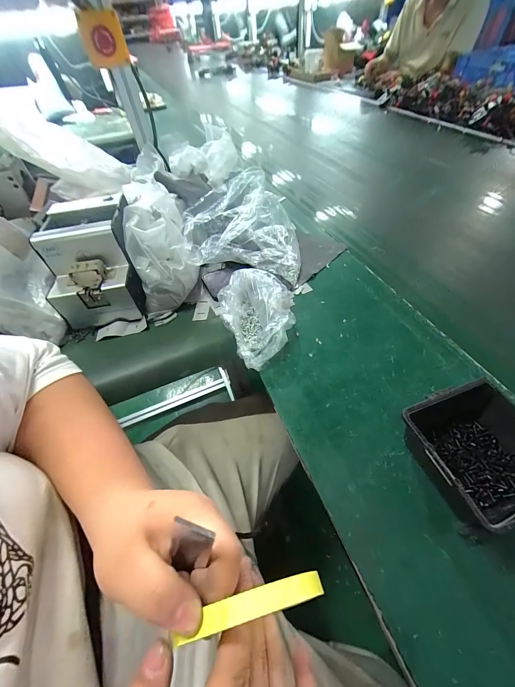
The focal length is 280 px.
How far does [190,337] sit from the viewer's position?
468 millimetres

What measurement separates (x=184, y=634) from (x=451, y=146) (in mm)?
1393

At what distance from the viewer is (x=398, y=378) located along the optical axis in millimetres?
393

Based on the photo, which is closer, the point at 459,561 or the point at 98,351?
the point at 459,561

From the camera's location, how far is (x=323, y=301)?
1.645ft

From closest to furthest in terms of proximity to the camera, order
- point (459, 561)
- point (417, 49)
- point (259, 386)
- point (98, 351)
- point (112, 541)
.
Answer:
point (112, 541) < point (459, 561) < point (98, 351) < point (259, 386) < point (417, 49)

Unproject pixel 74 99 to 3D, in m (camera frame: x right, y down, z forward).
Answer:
(-1.188, -1.584, 1.818)

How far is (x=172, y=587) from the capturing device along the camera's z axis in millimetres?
154

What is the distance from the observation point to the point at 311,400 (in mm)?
385

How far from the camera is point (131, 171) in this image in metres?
0.640

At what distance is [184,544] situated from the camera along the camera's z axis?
0.192m

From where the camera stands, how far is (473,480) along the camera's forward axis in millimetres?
296

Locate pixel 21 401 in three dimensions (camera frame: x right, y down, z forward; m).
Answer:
(-0.220, 0.054, 0.262)

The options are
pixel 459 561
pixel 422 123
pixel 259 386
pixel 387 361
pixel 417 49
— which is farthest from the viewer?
pixel 417 49

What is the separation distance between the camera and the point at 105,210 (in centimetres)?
46.4

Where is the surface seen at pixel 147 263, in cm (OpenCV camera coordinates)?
(-17.8, -12.9, 45.2)

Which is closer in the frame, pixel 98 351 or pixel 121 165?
pixel 98 351

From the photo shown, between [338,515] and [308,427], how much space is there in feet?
0.328

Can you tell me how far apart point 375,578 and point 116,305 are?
0.490 metres

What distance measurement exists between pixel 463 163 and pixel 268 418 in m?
1.084

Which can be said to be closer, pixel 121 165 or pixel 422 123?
pixel 121 165

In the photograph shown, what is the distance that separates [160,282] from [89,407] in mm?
236

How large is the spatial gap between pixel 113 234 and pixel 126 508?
1.278 ft
